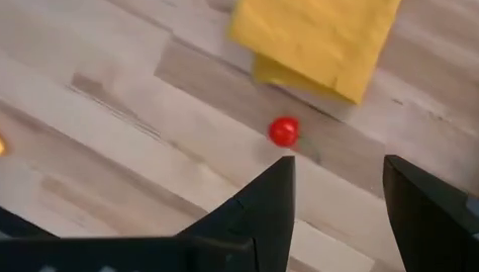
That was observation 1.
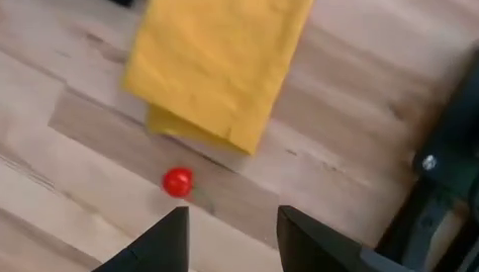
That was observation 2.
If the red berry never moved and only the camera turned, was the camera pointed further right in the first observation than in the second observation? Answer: No
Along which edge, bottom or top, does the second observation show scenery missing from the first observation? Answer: Top
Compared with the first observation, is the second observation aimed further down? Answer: No
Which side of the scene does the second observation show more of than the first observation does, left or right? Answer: Right
